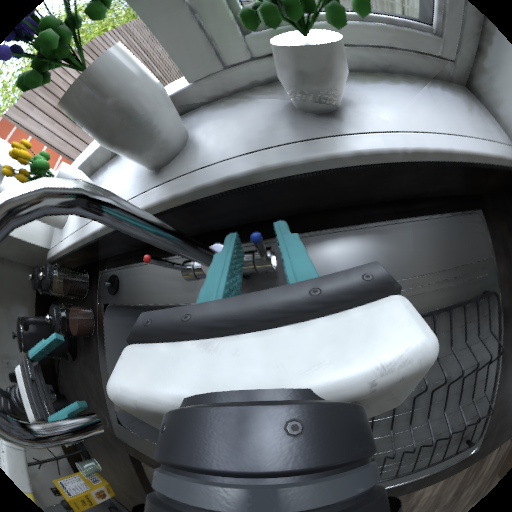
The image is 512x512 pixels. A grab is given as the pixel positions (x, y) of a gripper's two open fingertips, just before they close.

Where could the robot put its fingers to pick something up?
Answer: [[111, 299], [115, 270]]

